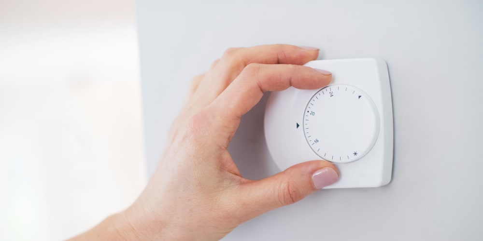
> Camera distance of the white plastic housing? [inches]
13.3 in
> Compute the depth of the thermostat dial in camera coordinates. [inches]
13.3 in
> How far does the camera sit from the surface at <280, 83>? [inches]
13.5 in
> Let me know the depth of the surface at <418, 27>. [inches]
13.0 in
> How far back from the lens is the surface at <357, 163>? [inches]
13.3 in
